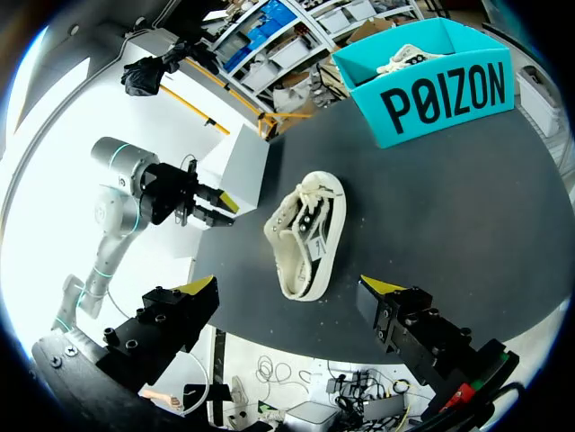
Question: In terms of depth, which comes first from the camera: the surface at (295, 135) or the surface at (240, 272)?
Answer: The surface at (240, 272).

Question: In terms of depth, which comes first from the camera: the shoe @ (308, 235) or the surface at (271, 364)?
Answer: The shoe @ (308, 235).

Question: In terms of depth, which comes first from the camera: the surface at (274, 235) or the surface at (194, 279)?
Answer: The surface at (274, 235).

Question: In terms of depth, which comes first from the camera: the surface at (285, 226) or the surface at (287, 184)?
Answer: The surface at (285, 226).

